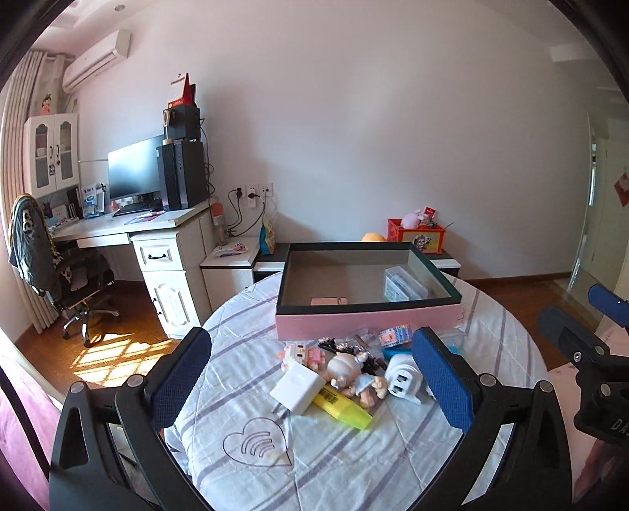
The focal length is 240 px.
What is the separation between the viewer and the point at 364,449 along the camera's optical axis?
0.175 metres

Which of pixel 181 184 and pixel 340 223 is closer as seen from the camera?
pixel 181 184

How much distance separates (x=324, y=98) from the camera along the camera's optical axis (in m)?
1.215

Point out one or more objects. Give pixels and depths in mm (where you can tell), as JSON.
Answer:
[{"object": "office chair", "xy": [59, 275]}, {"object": "pink box", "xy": [366, 322], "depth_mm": 320}, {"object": "striped tablecloth", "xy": [315, 472]}, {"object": "clear plastic case", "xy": [405, 283]}]

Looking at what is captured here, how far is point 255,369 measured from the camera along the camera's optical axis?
27.8 cm

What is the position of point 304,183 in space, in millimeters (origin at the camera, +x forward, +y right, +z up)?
(1424, -27, 457)

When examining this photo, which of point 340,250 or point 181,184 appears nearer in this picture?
point 340,250

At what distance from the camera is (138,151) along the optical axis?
45.48 inches

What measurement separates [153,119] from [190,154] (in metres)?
0.616

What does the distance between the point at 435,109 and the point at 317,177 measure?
93.9 cm

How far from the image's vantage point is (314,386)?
226 mm

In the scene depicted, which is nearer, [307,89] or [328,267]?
[328,267]

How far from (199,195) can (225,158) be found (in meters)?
0.290

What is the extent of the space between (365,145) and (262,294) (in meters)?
1.239

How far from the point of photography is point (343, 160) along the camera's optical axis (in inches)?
53.82

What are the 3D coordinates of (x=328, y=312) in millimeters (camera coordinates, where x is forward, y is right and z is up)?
(316, 25, -71)

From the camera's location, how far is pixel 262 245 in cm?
138.0

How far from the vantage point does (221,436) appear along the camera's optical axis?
18.7 centimetres
